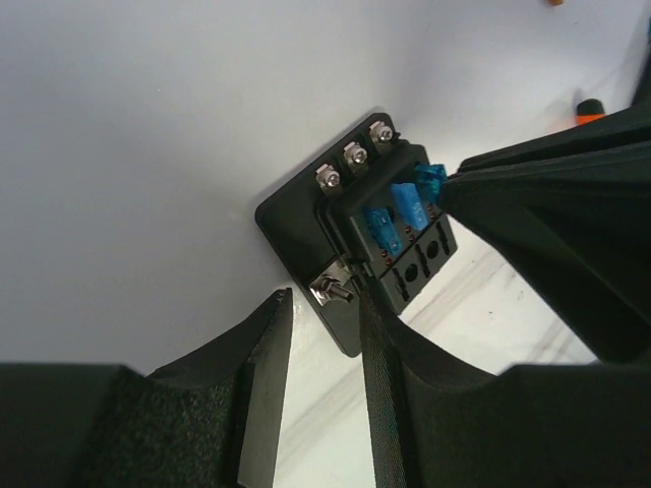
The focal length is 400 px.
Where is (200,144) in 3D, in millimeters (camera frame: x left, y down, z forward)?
(39, -31, 123)

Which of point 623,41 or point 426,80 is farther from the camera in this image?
point 623,41

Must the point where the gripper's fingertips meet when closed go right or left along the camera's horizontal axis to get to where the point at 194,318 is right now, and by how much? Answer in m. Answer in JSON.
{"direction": "left", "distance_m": 0.038}

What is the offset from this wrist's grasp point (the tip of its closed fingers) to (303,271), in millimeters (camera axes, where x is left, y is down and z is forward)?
(2, -8, 3)

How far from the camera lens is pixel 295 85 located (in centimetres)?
13.8

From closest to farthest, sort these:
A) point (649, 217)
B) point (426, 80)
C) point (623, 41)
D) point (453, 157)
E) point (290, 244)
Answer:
point (649, 217) → point (290, 244) → point (426, 80) → point (453, 157) → point (623, 41)

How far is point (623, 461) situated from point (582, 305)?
103 millimetres

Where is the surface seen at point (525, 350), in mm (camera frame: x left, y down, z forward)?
(-155, 81, 306)

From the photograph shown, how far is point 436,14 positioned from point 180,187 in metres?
0.133

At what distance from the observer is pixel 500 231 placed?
0.132 meters

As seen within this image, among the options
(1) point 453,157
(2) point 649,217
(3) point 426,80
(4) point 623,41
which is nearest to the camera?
(2) point 649,217

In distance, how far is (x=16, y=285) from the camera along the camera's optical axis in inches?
4.06

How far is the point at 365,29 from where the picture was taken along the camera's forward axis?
0.493 feet

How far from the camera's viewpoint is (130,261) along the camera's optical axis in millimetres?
119

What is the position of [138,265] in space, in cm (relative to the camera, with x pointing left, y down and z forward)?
(5.7, 0.6, 12.0)

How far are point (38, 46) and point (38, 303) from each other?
0.214 ft

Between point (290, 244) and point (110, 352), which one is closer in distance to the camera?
point (110, 352)

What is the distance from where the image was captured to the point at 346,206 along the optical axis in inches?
5.54

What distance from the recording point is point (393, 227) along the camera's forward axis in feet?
0.487

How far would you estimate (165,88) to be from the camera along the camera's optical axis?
0.113 meters

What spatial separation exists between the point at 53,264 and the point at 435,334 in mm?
188

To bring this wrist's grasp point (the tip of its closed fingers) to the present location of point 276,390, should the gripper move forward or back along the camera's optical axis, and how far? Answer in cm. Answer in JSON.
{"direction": "back", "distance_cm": 4.9}

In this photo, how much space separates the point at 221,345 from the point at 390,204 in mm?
85

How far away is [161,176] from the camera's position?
0.118 metres

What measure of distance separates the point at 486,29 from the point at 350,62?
90mm

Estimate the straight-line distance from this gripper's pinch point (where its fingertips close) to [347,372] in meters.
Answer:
0.060

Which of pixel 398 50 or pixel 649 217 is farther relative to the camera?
pixel 398 50
